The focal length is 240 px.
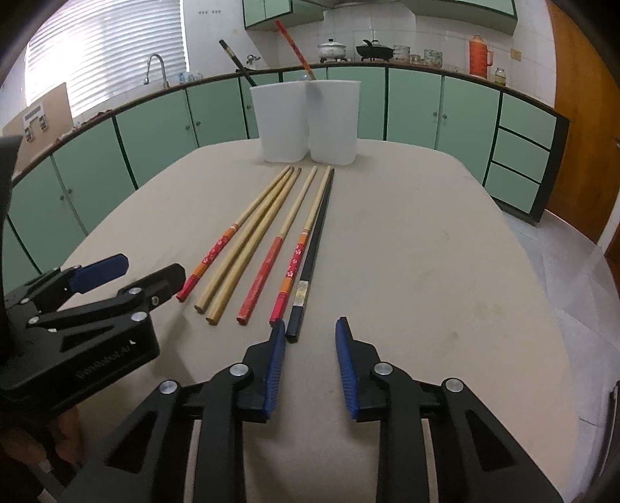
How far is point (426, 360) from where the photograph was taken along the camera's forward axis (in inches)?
4.29

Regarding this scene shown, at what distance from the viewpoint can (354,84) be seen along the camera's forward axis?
226mm

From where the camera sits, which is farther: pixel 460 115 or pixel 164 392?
pixel 460 115

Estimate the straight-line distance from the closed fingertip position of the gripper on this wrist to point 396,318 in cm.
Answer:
5.0

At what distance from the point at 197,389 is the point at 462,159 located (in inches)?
63.10

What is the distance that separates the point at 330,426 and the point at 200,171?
38.9 cm

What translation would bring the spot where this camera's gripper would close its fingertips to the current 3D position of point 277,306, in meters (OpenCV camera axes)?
(-0.020, -0.011, 0.009)

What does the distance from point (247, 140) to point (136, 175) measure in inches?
44.45

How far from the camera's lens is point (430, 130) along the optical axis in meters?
1.17

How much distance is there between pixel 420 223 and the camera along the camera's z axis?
19.8 centimetres

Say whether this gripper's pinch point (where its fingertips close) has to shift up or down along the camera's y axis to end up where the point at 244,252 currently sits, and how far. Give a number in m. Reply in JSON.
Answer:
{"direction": "up", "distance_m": 0.045}

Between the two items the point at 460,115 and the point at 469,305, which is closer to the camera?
the point at 469,305

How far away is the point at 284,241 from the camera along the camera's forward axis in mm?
188

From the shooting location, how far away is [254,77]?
4.452 feet

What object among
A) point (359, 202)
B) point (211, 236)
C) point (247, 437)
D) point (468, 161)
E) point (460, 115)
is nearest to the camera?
point (247, 437)

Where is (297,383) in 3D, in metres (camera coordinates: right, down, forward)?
(-0.006, 0.059, 0.107)

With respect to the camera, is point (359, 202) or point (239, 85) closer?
point (359, 202)

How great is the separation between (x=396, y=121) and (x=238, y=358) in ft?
5.33

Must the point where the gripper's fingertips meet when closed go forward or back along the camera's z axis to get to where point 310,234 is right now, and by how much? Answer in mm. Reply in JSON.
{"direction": "forward", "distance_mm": 64}

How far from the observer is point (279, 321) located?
0.12 m

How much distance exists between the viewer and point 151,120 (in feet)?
3.19

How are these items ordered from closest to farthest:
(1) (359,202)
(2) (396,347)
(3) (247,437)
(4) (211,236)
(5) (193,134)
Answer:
(3) (247,437), (2) (396,347), (4) (211,236), (1) (359,202), (5) (193,134)

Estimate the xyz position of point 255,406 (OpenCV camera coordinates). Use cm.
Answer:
(-1.7, 4.4, 6.3)

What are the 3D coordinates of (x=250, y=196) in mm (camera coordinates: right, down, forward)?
(-67, -74, 252)

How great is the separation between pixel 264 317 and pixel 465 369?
12.0 cm

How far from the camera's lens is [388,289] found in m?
0.15

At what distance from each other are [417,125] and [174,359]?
5.281 ft
